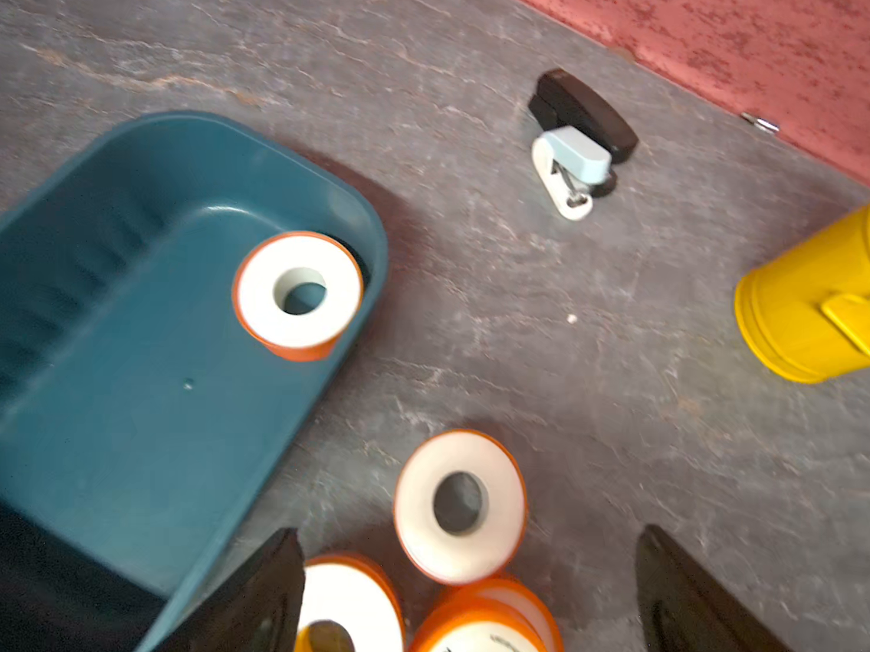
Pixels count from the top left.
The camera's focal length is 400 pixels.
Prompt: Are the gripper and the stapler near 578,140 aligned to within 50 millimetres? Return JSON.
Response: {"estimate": false}

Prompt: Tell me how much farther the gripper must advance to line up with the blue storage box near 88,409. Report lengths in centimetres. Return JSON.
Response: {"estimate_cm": 11.0}

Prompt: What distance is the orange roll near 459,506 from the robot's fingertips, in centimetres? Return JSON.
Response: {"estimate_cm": 14.9}

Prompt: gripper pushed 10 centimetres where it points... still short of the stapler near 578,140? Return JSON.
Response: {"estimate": true}

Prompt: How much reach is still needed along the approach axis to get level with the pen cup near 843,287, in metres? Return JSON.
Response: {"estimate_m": 0.160}

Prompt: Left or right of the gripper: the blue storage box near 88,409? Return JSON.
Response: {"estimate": "left"}

